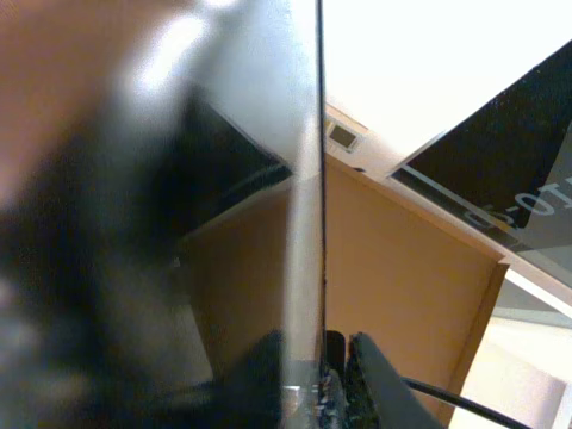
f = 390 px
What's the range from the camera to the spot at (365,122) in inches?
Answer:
31.3 in.
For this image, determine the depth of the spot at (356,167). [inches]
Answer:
39.7 in.
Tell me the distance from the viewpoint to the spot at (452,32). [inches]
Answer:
19.2 in.
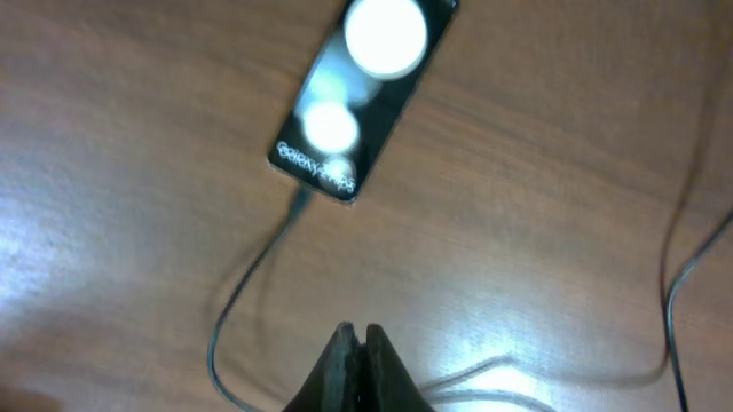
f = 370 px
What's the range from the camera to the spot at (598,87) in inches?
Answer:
10.9 in.
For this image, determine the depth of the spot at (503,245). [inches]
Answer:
11.3 in.
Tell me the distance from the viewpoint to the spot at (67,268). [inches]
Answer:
10.7 in.
